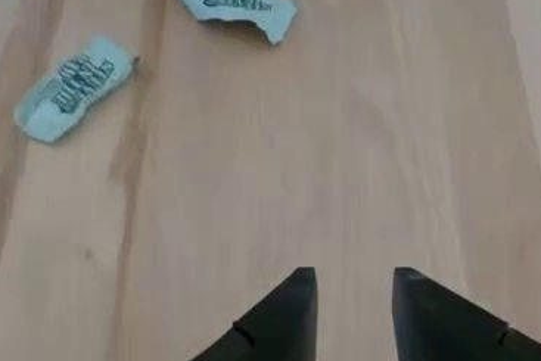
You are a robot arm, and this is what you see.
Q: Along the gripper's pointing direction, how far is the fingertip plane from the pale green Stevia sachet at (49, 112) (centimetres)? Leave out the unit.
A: 10.3
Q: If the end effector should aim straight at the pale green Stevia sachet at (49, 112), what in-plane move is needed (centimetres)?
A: left 11.8 and up 2.2
